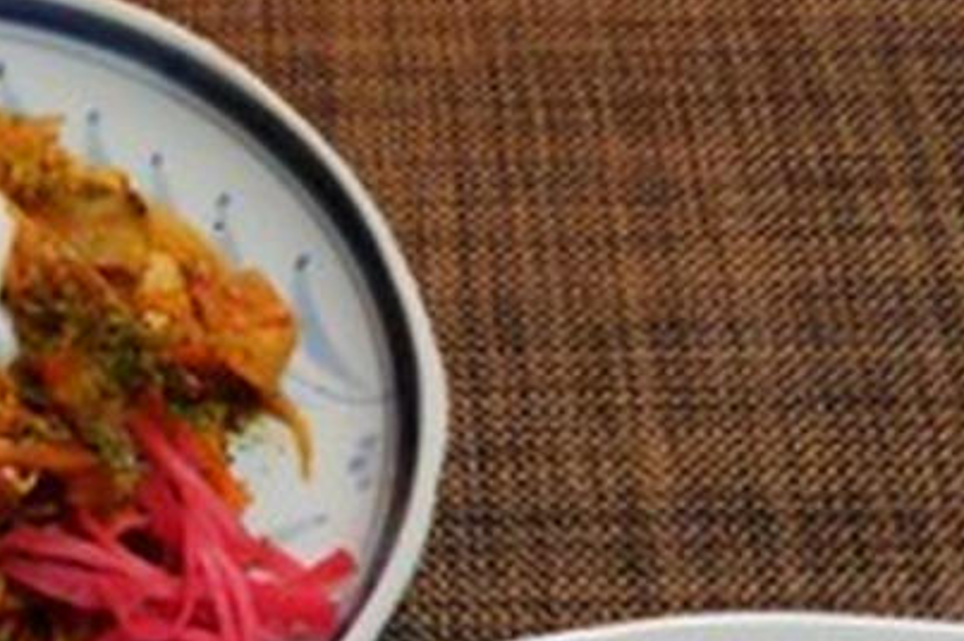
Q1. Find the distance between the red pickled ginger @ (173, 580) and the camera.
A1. About 0.655 m from the camera.

